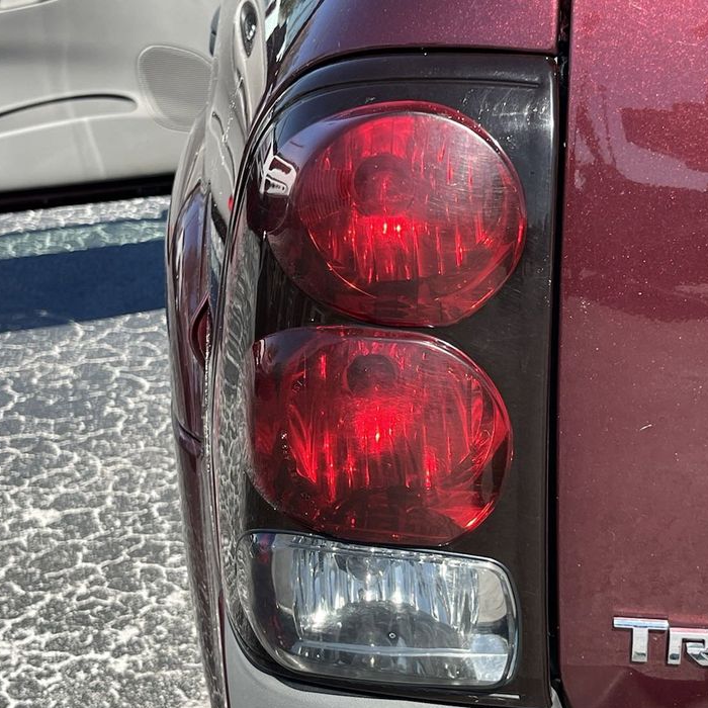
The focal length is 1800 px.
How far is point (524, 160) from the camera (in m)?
1.03
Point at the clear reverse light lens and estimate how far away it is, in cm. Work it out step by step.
Pixel: (377, 610)
Opposite edges: (241, 586), (514, 637)
Apparent span = √((514 - 241)² + (637 - 586)²) = 278 px
Physical span ≈ 17.7 cm
Distance from the camera = focal length · physical span / apparent span = 1800 · 17.7 / 278 = 114.6 cm
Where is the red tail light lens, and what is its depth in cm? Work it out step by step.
Pixel: (376, 435)
Opposite edges: (254, 393), (503, 476)
Apparent span = √((503 - 254)² + (476 - 393)²) = 262 px
Physical span ≈ 16.1 cm
Distance from the camera = focal length · physical span / apparent span = 1800 · 16.1 / 262 = 110.6 cm
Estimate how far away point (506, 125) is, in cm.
103.3
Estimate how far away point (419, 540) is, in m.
1.13
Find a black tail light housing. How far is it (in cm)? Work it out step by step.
Pixel: (393, 380)
Opposite edges: (382, 691), (399, 59)
Apparent span = √((399 - 382)² + (691 - 59)²) = 632 px
Physical span ≈ 38.5 cm
Distance from the camera = focal length · physical span / apparent span = 1800 · 38.5 / 632 = 109.7 cm
